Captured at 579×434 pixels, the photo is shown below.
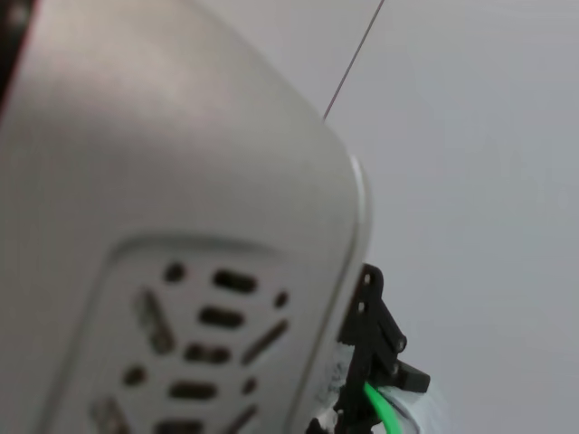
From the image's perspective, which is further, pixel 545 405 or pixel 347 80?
pixel 347 80

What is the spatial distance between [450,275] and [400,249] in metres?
0.048

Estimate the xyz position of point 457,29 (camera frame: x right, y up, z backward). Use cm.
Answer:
(13.9, 16.3, -47.6)

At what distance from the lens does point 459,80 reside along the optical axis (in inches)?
18.44

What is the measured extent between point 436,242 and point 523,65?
0.522 feet

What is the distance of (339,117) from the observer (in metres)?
0.521

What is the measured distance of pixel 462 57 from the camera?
470mm

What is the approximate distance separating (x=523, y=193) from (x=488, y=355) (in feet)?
0.428

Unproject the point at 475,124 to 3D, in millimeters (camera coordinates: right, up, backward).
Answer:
(149, 78, -457)

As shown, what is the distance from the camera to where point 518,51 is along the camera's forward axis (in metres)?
0.451

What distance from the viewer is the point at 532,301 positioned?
422 millimetres

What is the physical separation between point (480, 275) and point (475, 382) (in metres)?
0.083

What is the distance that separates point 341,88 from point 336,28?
62mm

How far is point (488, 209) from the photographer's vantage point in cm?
44.4

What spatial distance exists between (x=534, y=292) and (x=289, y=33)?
1.115 feet

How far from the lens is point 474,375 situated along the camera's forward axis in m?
0.434

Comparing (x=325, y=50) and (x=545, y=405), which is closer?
(x=545, y=405)

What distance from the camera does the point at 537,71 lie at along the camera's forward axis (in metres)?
0.442

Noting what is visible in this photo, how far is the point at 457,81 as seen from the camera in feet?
1.539

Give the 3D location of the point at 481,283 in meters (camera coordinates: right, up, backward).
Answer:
(0.148, -0.052, -0.439)
